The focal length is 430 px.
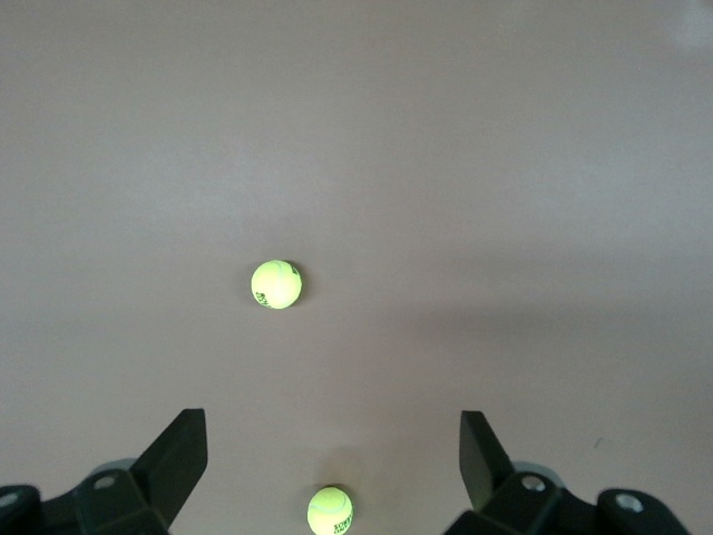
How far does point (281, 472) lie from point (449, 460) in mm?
263

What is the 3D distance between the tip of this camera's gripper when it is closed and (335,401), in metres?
0.513

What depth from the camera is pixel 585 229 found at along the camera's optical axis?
0.620m

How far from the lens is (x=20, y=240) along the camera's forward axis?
633mm

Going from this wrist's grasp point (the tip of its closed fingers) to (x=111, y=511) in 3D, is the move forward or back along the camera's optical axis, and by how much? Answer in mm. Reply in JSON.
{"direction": "back", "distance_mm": 67}

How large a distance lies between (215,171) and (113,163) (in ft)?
0.491

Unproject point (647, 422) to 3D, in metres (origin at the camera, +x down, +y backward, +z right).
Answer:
(0.231, -0.655, 0.441)

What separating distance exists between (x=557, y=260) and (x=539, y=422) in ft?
0.822

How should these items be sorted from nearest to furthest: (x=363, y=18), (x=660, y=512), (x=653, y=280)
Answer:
(x=660, y=512) → (x=363, y=18) → (x=653, y=280)

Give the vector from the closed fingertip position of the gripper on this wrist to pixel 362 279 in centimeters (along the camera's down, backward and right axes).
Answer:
(-5.2, -46.9, 1.4)

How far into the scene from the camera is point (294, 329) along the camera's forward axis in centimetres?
64.5

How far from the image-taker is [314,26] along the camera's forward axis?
1.936ft

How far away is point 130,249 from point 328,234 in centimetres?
29.2

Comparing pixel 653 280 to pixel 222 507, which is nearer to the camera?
pixel 653 280

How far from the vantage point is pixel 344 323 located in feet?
2.108

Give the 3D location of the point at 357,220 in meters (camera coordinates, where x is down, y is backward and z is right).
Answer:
(-0.075, -0.623, -0.004)

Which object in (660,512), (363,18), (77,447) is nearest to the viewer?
(660,512)

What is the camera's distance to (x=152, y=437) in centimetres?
67.0

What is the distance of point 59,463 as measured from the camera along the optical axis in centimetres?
67.8

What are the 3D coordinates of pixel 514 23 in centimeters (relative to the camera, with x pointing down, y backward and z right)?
(-34.0, -58.6, 21.1)

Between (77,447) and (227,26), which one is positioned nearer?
(227,26)

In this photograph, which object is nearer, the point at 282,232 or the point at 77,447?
the point at 282,232

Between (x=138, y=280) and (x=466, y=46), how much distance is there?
577 mm

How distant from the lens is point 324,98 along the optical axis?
0.602 m

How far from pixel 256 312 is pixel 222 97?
0.311m

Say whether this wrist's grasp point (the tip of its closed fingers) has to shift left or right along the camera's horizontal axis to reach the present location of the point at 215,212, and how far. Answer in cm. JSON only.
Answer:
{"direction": "left", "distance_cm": 19.9}

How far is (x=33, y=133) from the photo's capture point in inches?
24.15
